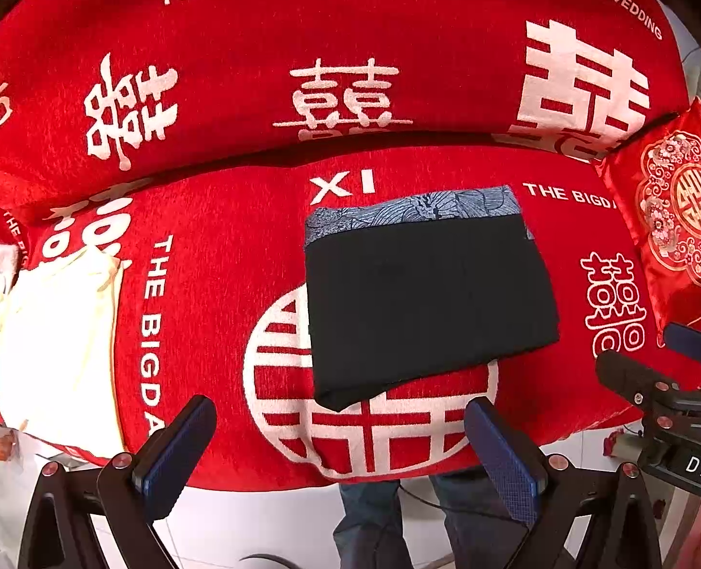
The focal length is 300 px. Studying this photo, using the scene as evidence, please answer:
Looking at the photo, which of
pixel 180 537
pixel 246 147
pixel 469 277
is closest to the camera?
pixel 469 277

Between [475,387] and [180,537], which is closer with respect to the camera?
[475,387]

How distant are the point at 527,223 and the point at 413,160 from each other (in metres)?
0.20

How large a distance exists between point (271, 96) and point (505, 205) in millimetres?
336

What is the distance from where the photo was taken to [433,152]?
17.45 inches

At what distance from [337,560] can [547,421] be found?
0.77 metres

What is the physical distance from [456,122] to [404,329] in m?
0.34

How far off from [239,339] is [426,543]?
87.6 centimetres

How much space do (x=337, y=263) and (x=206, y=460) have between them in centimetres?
30.3

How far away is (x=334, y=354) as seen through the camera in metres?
0.28

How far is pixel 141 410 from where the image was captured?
0.31 meters

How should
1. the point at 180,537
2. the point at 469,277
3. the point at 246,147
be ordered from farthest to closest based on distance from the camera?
the point at 180,537, the point at 246,147, the point at 469,277

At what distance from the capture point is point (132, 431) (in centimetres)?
29.9

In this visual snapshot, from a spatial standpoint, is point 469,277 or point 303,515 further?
point 303,515

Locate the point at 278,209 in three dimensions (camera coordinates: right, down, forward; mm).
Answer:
(-106, -113, 428)

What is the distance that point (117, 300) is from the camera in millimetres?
348

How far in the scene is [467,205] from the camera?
31.2 cm

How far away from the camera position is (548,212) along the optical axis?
1.310 ft

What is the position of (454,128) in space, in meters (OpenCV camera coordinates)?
(0.169, -0.255, 0.418)

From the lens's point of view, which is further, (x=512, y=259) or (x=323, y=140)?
(x=323, y=140)

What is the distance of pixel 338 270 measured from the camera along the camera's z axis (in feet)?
0.99

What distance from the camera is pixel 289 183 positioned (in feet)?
1.49

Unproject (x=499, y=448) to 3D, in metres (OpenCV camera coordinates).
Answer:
(0.049, 0.052, 0.077)
